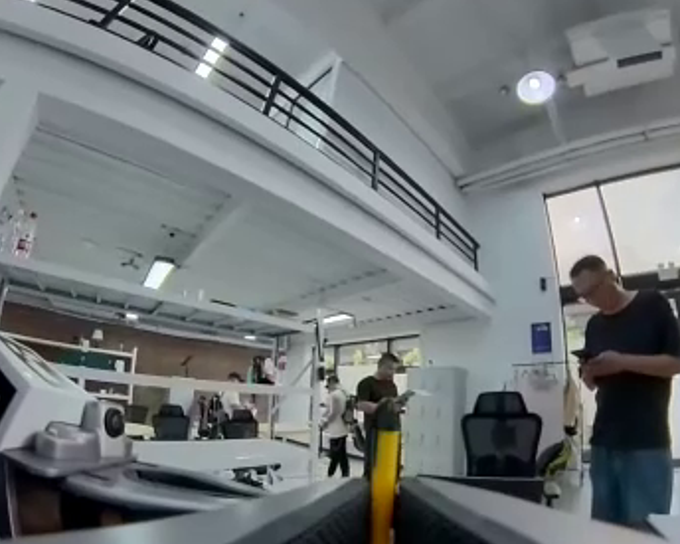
<question>Find the depth of the point at x=584, y=214. Measure in centimetres. Roughly is fine.</question>
<answer>375 centimeters.</answer>
<question>Give me the depth of the point at x=339, y=236. Measure in centimetres. Roughly is fine.</question>
<answer>239 centimeters.</answer>
<question>Relative to the camera, is the point at x=564, y=97 farther off than the point at x=261, y=184? Yes or no?</question>
<answer>Yes.</answer>
<question>which one closer to camera, the point at x=267, y=149 or the point at x=121, y=364?</question>
<answer>The point at x=267, y=149.</answer>
<question>Estimate the camera's range to the point at x=307, y=192. Measure in centimetres. Roughly is fine.</question>
<answer>213 centimeters.</answer>
